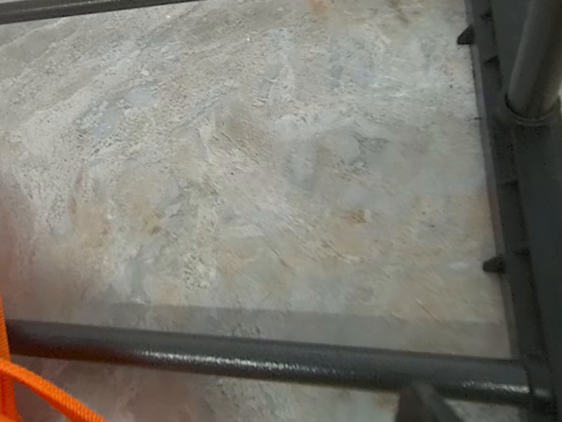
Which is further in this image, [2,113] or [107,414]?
[2,113]

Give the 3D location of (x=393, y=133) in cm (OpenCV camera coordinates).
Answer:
(5.0, -3.6, 26.9)

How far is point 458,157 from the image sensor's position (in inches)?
10.19

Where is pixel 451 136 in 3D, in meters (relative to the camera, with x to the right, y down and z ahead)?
(0.075, -0.033, 0.264)

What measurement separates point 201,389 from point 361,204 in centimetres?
9.9

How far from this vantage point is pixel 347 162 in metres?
0.268

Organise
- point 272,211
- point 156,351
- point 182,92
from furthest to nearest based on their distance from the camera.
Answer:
point 182,92, point 272,211, point 156,351

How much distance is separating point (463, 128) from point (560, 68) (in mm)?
64

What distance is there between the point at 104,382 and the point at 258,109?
0.454ft

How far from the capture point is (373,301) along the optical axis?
0.794ft

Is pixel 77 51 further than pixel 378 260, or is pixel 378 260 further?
pixel 77 51

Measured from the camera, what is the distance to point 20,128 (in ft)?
1.022

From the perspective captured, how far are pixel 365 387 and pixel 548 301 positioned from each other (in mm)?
66

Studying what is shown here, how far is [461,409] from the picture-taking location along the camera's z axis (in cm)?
22.2

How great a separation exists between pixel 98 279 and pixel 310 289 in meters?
0.099

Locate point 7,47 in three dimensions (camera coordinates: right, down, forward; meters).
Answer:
(-0.183, -0.101, 0.341)

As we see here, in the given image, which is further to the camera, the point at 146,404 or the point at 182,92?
the point at 182,92

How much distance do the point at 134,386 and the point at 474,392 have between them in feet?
0.426

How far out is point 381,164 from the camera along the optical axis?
10.41 inches

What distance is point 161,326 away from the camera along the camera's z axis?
9.90 inches

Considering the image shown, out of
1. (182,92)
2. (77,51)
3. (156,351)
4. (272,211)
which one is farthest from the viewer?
(77,51)

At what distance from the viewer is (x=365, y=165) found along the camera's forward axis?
265 millimetres

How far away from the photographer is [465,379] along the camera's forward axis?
0.673 feet
